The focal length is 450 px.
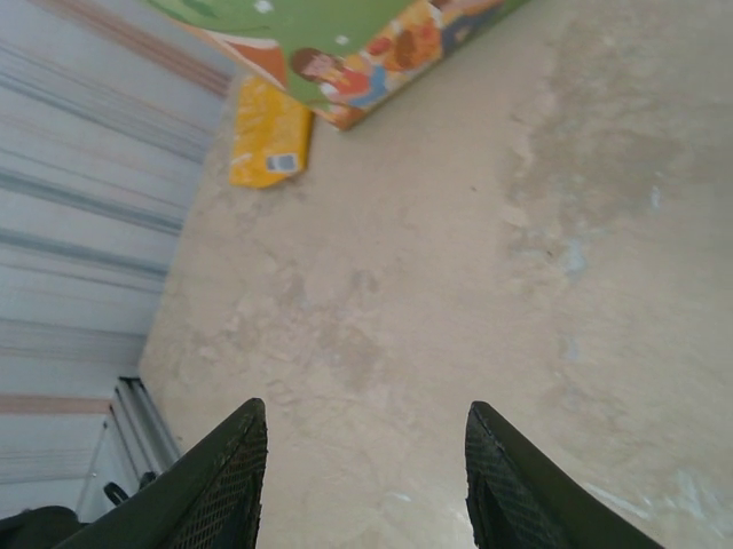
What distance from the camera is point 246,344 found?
0.434 metres

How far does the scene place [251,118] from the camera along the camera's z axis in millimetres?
486

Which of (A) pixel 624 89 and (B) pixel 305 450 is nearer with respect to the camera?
(A) pixel 624 89

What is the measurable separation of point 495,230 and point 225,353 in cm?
31.6

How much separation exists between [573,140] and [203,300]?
0.431m

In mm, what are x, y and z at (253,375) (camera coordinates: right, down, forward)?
(-101, 95, 412)

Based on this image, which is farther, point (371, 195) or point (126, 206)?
point (126, 206)

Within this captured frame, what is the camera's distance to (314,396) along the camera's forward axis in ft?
1.129

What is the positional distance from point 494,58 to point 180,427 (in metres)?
0.474

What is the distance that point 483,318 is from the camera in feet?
0.824

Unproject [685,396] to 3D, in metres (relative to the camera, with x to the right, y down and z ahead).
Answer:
(0.128, 0.049, 0.177)

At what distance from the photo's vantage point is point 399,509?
0.870 ft

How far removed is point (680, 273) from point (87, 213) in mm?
671

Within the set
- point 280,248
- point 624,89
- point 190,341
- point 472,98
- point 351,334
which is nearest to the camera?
point 624,89

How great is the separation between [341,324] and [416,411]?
0.307 ft

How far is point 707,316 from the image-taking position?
17.8cm

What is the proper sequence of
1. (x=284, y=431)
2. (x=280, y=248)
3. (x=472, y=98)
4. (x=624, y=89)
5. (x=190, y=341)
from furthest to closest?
1. (x=190, y=341)
2. (x=280, y=248)
3. (x=284, y=431)
4. (x=472, y=98)
5. (x=624, y=89)

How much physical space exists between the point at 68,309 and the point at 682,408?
706 millimetres

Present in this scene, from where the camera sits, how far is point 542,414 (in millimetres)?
216

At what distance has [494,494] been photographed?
80 mm

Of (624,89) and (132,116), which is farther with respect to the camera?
(132,116)

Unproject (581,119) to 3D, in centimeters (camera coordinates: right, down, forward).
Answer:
(11.4, -8.0, 23.4)

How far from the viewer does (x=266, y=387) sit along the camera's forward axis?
39.3 centimetres
